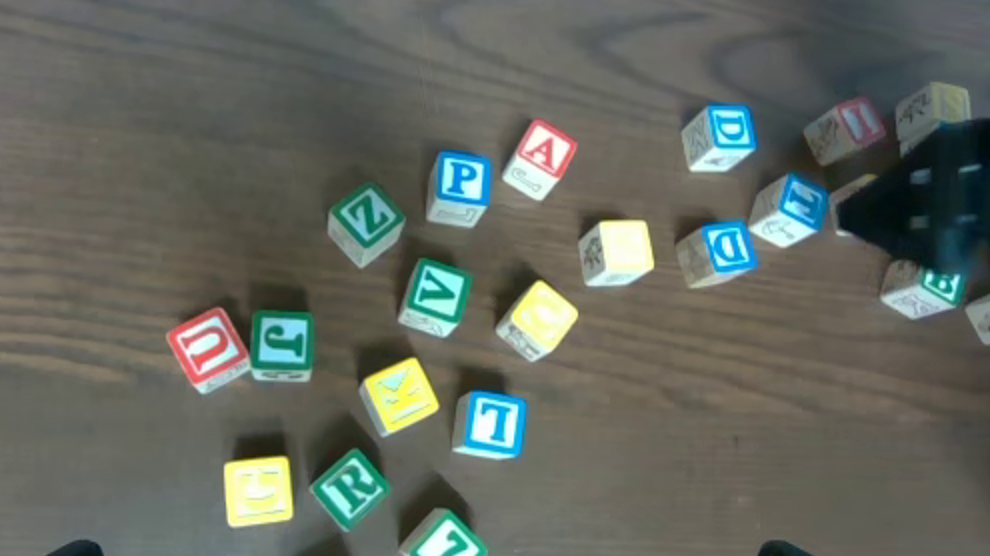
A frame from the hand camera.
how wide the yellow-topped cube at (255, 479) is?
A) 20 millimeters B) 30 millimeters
B)
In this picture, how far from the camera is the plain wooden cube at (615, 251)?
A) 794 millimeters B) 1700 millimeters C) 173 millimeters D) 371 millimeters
D)
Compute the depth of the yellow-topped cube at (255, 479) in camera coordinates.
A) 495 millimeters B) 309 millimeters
B)
